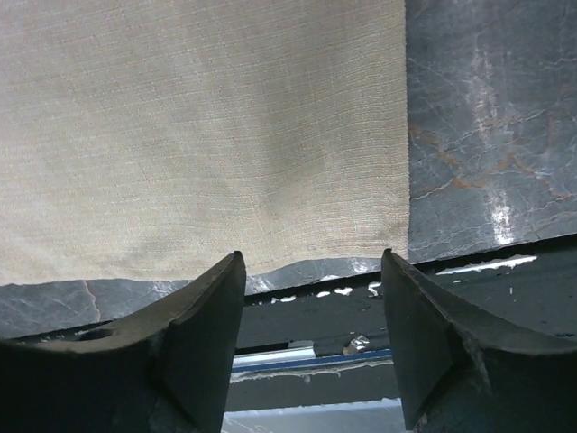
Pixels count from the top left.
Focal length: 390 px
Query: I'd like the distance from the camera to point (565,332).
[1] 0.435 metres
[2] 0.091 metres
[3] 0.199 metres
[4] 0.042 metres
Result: [3] 0.199 metres
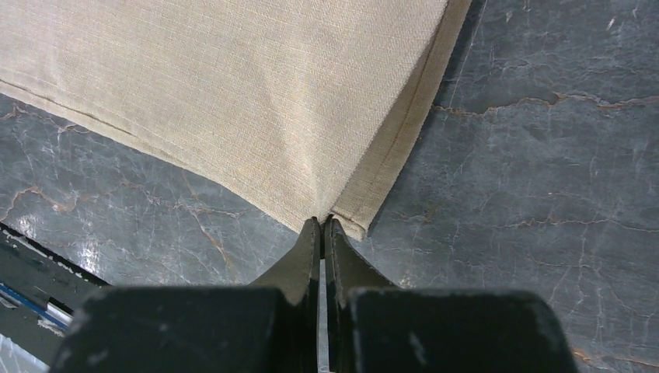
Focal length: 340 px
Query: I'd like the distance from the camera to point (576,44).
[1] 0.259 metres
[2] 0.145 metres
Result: [2] 0.145 metres
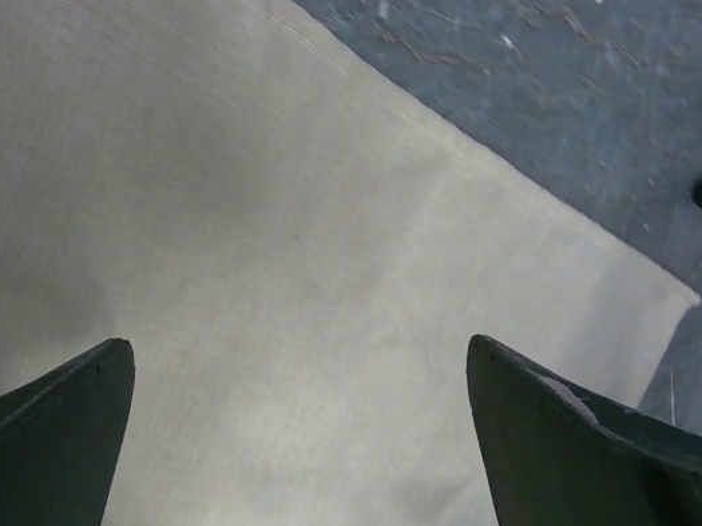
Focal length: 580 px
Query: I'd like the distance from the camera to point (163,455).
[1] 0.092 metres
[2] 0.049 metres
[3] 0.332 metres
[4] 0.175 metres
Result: [4] 0.175 metres
